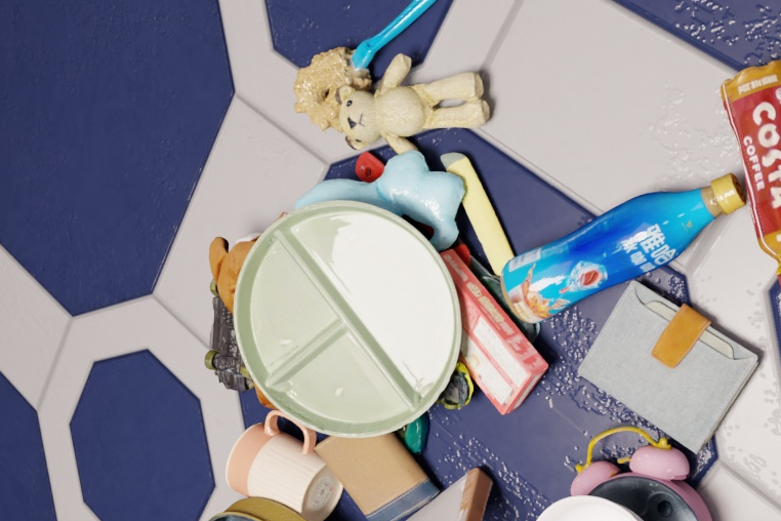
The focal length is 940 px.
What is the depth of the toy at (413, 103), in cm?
91.1
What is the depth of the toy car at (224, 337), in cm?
107.5
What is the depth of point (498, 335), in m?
0.892
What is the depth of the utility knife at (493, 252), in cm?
90.5
